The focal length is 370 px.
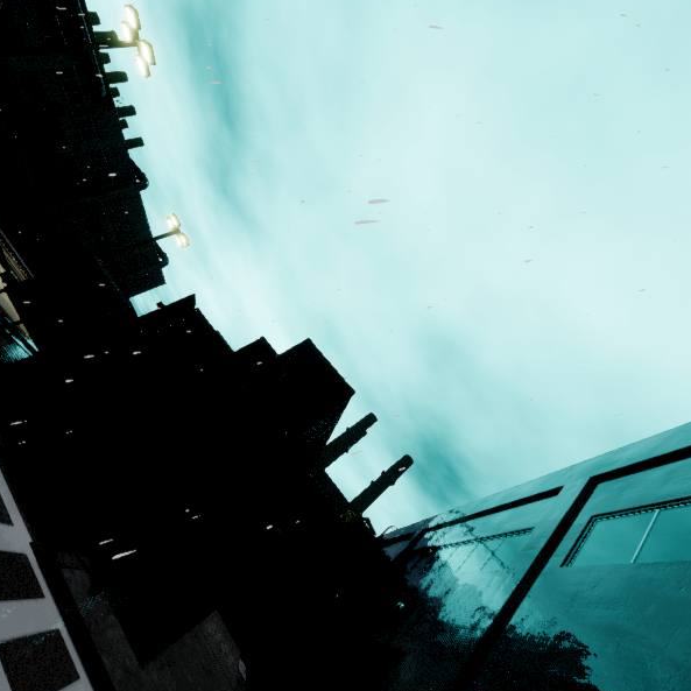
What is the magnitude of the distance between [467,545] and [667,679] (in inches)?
364

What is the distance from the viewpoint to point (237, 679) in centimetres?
1741

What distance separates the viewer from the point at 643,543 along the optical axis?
6409 mm

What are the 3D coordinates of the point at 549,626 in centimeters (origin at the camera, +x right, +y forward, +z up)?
(340, 624, -468)

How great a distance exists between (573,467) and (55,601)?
1226 centimetres

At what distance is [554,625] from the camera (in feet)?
20.3

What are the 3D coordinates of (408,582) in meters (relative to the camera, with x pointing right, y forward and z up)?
(2.34, 13.85, -8.77)

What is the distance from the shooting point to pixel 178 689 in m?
8.93

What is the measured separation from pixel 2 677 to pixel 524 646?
24.3ft

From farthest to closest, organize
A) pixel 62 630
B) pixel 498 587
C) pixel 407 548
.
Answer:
pixel 407 548 > pixel 498 587 > pixel 62 630

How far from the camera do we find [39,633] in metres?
5.59

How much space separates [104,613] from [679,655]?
938 cm

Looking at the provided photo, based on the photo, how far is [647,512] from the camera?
23.0ft

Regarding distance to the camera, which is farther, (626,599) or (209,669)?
(209,669)

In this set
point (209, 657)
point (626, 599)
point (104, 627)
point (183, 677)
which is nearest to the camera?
point (626, 599)

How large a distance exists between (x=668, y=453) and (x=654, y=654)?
4433mm

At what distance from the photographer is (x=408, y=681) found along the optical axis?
318 inches

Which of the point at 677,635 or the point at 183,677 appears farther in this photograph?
the point at 183,677

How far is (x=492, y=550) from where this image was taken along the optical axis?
35.8 feet

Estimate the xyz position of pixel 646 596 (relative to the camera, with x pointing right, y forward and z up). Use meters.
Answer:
(4.25, 5.28, -3.54)

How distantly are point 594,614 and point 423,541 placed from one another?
12.6m

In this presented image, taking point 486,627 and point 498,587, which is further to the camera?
point 498,587

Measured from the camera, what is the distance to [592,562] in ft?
23.1
